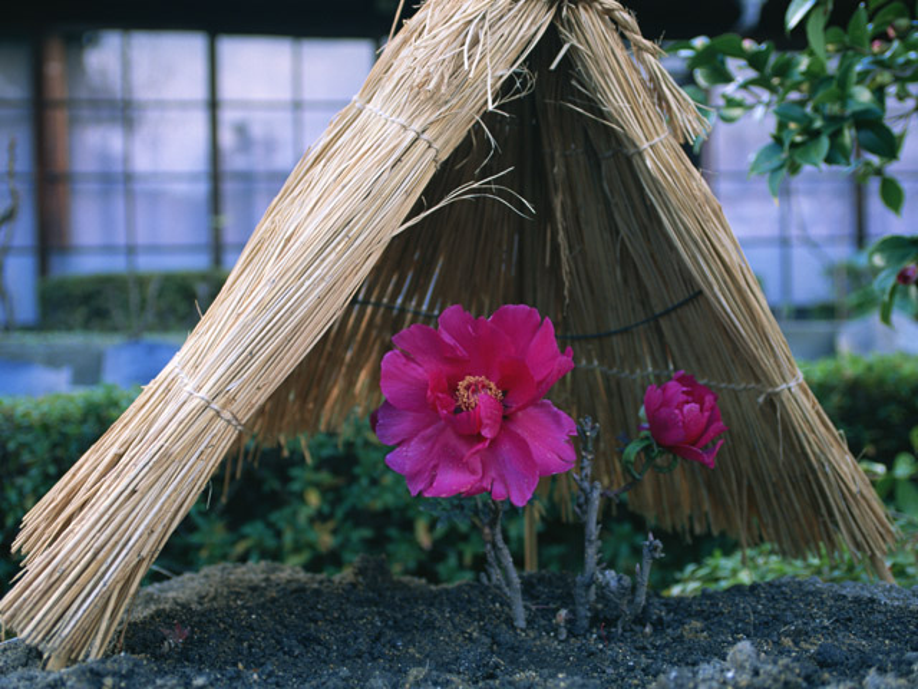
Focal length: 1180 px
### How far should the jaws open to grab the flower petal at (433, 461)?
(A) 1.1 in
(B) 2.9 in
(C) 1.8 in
B

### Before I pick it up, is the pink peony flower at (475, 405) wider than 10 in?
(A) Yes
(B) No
B

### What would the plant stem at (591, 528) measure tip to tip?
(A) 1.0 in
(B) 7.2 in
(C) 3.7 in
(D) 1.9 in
B

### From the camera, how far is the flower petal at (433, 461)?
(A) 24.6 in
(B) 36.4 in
B

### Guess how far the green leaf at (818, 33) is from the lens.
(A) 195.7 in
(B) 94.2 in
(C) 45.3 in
C

